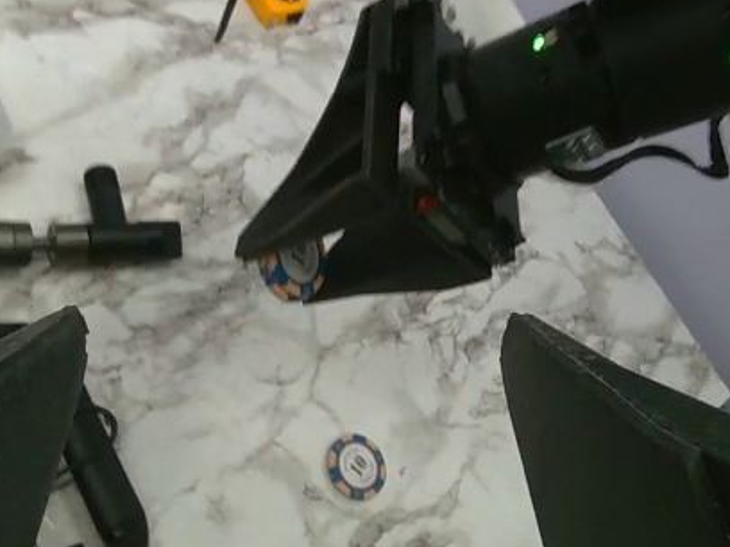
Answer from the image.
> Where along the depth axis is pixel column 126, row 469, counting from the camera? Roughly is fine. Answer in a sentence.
Pixel column 126, row 469 sits about 36 centimetres away.
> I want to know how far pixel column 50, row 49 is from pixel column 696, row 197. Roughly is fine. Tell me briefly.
~61 centimetres
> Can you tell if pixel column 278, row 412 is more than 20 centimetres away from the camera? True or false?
True.
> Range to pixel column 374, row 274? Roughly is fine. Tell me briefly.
Maybe 31 centimetres.
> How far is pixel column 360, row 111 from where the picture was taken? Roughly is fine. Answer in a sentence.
I'd say 29 centimetres.
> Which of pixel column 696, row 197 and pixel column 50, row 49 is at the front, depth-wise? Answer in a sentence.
Pixel column 50, row 49 is nearer.
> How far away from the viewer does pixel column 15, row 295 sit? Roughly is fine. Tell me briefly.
Roughly 37 centimetres from the viewpoint.
